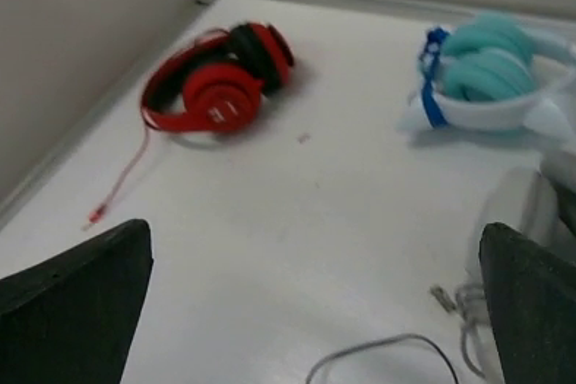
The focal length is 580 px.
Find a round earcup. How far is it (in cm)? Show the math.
Location: (221, 91)
Edge pixels: (193, 72), (253, 119)
Size in the image = √((253 - 193)² + (119 - 72)²) = 76 px
True size ≈ 8.3 cm
Depth = focal length × true size / size in the image = 580 × 8.3 / 76 = 63.3 cm
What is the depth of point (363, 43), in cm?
70.7
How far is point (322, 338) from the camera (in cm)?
48.3
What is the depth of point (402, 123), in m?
0.562
